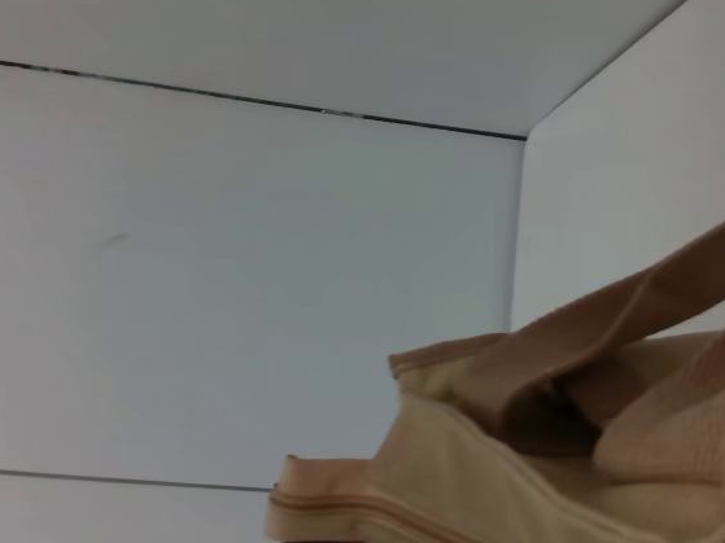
### Depth check: is pixel (411, 130) in front of the handle at pixel (610, 338) from the camera's point of view?
no

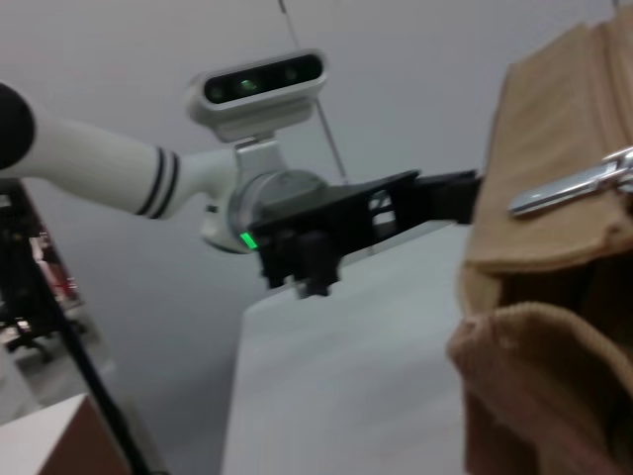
### Depth check: is pixel (107, 93) in front of pixel (121, 191) from the camera's point of view?
no

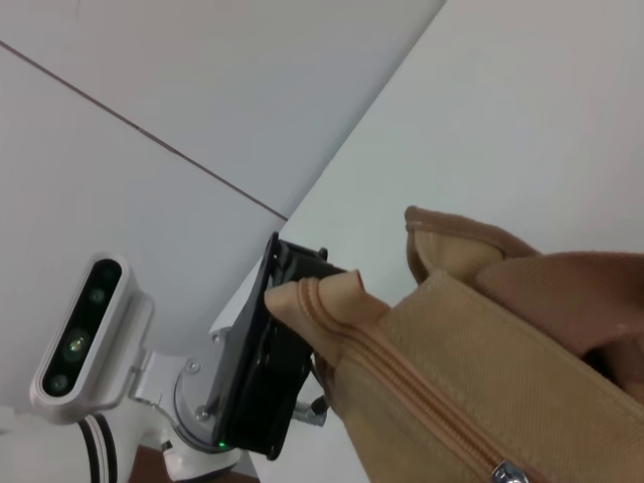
### Depth check: is the closed zipper at pixel (414, 387) in front of pixel (22, 239) from the camera's point of view?
yes

